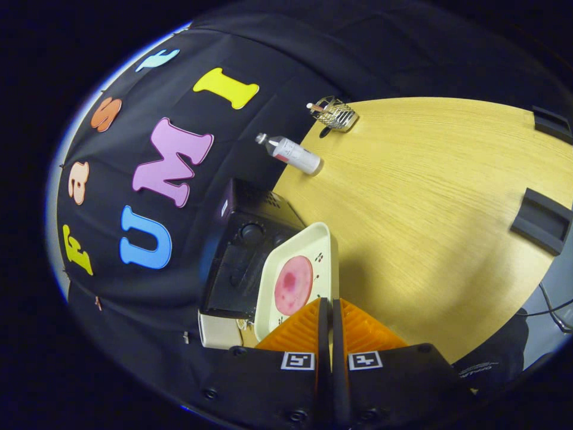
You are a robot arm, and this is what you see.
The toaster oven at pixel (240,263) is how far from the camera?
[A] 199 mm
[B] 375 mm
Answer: B
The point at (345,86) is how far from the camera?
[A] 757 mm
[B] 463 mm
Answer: A
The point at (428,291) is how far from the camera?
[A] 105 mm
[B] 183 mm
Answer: B
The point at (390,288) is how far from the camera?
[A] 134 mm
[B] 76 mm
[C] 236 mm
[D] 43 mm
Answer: C
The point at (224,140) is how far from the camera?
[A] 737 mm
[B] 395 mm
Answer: A
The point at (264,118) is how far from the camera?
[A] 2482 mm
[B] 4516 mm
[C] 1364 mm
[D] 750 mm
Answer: D
